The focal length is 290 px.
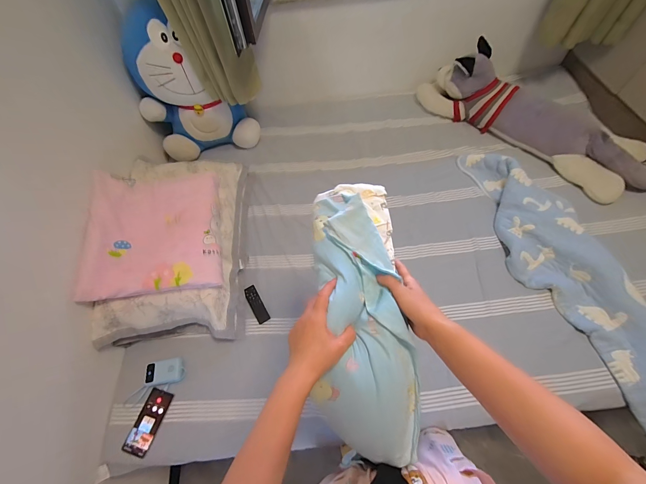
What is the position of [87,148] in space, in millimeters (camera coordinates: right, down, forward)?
(-699, -278, 857)

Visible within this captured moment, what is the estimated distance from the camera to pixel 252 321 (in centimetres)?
94.8

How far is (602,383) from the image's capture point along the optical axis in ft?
2.618

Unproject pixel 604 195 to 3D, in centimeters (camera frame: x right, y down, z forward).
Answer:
(102.6, -17.0, 105.2)

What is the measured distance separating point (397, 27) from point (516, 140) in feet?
2.263

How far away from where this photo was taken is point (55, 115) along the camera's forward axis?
2.563 ft

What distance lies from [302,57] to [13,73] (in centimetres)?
90.4

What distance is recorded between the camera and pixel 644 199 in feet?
3.466

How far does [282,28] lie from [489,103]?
0.891 m

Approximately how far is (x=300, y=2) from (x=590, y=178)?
1.253 m

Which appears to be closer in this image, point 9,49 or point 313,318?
point 313,318

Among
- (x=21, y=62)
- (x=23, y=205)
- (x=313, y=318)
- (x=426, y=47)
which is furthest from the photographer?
(x=426, y=47)

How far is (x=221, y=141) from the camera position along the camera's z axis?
4.227 ft

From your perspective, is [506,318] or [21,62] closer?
[21,62]

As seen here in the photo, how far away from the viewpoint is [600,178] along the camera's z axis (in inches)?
40.67

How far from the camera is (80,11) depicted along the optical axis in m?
0.885

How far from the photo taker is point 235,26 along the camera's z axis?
2.580 feet

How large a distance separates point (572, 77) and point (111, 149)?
1.852 meters

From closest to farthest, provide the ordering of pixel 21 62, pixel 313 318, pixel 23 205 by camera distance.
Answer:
pixel 313 318 < pixel 23 205 < pixel 21 62

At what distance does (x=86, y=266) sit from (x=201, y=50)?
74.7cm

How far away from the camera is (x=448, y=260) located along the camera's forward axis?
102.8cm

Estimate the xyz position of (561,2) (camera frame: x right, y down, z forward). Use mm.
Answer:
(888, -893, 1076)

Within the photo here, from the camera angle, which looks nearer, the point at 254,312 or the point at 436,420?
the point at 436,420
